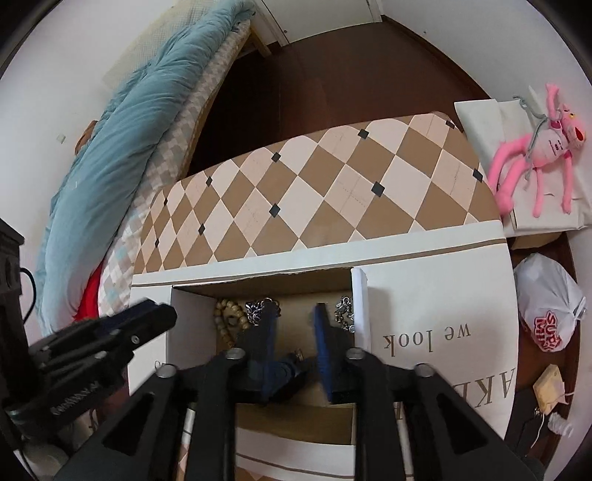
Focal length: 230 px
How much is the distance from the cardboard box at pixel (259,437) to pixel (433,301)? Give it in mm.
roughly 225 millimeters
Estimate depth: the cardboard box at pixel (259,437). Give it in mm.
roughly 186 millimeters
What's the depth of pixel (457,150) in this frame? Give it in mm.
roughly 192 millimeters
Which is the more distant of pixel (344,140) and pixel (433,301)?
pixel (344,140)
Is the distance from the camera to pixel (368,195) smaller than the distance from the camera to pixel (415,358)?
no
